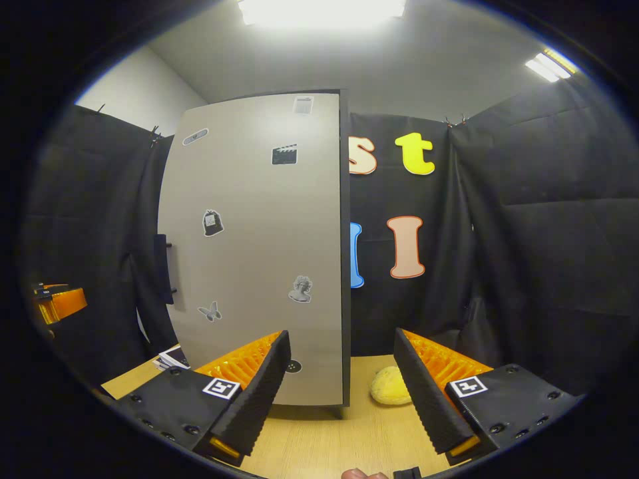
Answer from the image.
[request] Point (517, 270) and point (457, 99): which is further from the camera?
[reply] Point (457, 99)
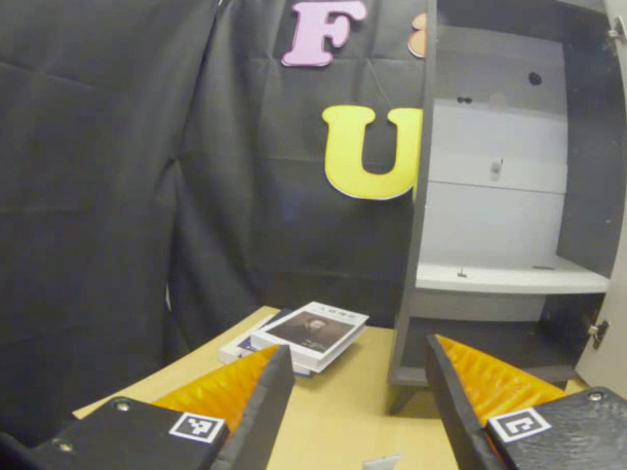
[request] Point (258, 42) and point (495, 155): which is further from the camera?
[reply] Point (258, 42)
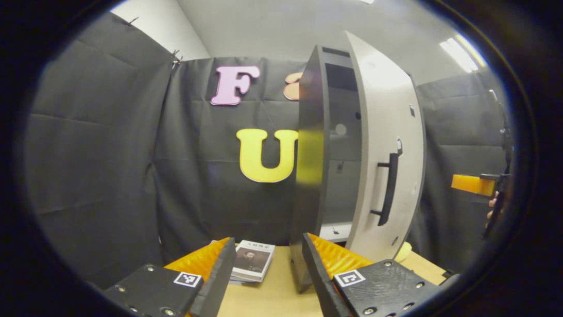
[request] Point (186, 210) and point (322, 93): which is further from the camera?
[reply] Point (186, 210)
